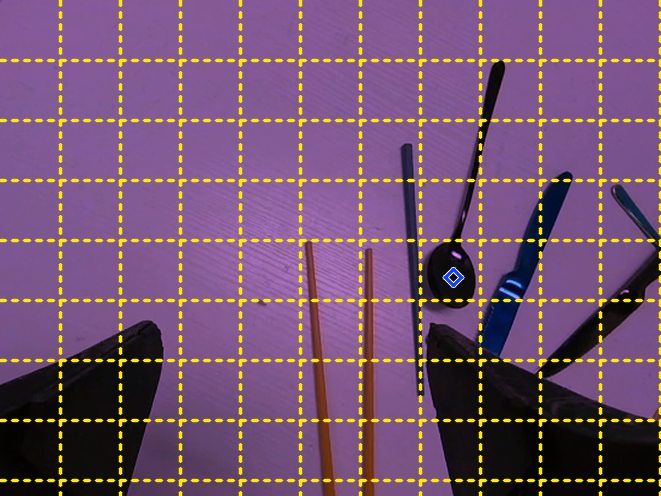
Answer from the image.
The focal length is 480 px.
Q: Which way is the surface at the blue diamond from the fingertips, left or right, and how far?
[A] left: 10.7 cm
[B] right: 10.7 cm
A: B
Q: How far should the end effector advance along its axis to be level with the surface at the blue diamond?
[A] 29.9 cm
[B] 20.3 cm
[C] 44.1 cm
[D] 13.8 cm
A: D
